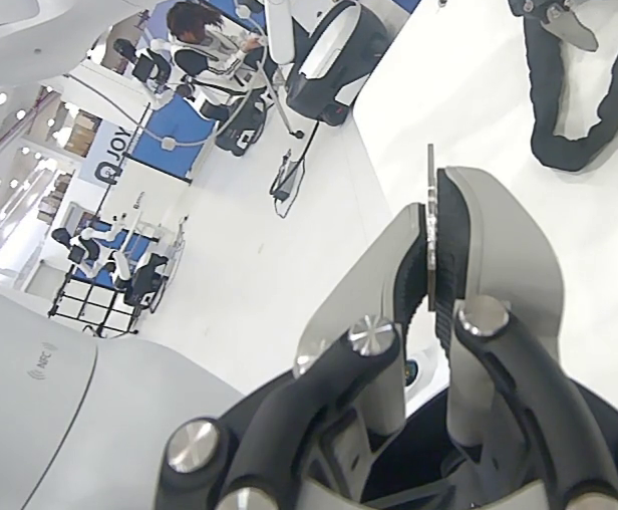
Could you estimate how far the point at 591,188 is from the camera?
0.314 meters

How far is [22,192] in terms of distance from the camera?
5.718m

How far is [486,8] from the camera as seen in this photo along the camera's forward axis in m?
0.545

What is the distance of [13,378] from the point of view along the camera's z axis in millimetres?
430

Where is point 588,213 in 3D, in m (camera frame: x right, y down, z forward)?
(0.199, -0.027, 0.310)

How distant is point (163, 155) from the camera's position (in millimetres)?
5220

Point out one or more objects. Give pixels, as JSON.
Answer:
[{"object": "thin metal key", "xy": [431, 177]}]

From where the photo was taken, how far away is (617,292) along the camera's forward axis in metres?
0.270

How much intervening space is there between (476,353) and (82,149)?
20.217 ft

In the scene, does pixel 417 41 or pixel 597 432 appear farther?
pixel 417 41

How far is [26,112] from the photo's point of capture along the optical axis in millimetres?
5644

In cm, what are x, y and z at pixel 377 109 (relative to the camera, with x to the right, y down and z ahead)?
(10.6, -21.1, 69.2)

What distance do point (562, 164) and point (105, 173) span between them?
5.541m

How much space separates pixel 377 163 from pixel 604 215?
35.4cm

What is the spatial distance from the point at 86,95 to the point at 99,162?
76.9cm

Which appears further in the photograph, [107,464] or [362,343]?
[107,464]

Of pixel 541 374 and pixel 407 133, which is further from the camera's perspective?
pixel 407 133

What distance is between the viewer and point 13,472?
1.340ft
